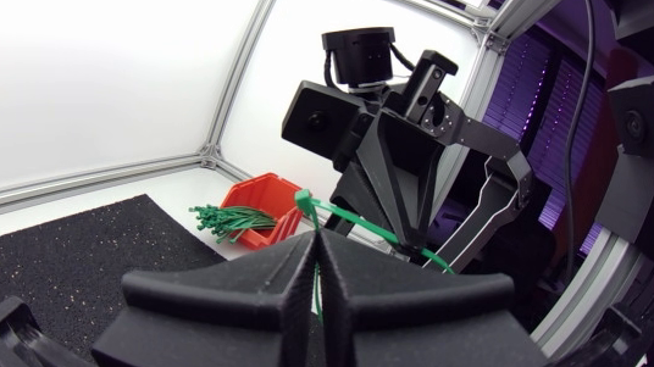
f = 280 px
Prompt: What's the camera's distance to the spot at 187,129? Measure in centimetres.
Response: 80.8 cm

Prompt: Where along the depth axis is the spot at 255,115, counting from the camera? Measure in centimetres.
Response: 88.5 cm

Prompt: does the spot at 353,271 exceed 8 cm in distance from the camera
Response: No

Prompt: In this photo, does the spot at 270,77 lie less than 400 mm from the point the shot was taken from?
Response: No

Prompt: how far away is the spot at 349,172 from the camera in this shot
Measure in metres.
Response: 0.170 m

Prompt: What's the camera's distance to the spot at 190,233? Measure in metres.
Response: 0.552 m

